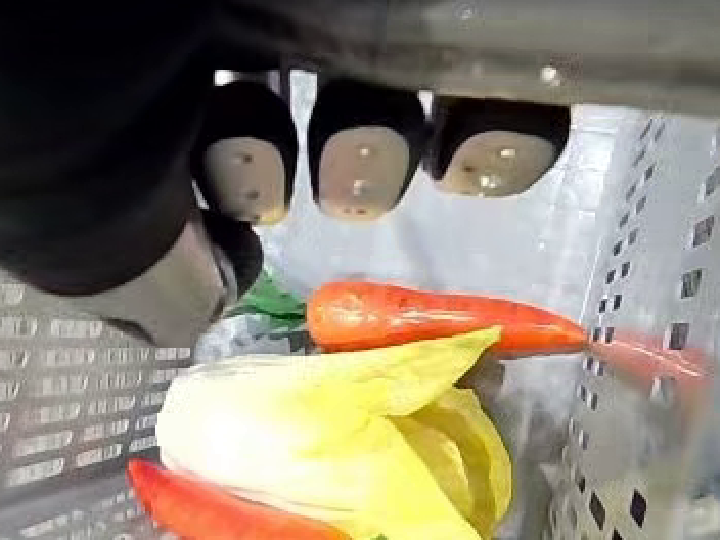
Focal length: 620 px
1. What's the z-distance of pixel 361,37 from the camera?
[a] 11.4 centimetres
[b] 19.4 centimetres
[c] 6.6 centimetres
[c] 6.6 centimetres
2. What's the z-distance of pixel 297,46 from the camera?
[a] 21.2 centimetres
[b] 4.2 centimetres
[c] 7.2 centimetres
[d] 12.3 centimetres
[c] 7.2 centimetres
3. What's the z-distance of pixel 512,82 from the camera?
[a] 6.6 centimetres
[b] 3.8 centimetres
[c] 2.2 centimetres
[a] 6.6 centimetres
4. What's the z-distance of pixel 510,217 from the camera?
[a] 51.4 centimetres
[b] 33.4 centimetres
[b] 33.4 centimetres
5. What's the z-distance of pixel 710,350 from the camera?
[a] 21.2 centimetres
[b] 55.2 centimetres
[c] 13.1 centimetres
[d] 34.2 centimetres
[c] 13.1 centimetres
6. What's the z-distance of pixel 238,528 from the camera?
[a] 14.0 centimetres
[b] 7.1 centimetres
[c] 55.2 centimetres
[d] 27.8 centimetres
[d] 27.8 centimetres
